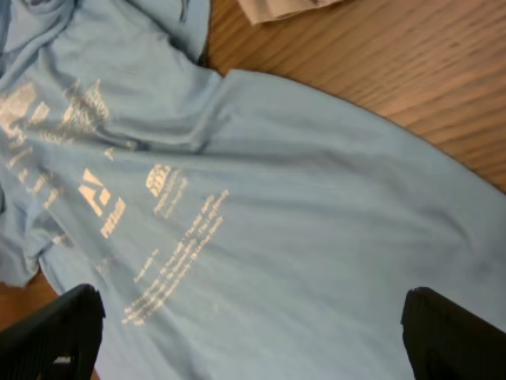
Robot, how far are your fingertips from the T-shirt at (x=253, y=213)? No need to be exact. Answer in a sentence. From the fingertips, the distance to the T-shirt at (x=253, y=213) comes to 21 centimetres.
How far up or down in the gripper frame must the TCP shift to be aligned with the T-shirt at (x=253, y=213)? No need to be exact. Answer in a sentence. For the arm to point straight at the T-shirt at (x=253, y=213), its up/down shift in the gripper's own frame is 9 centimetres down.
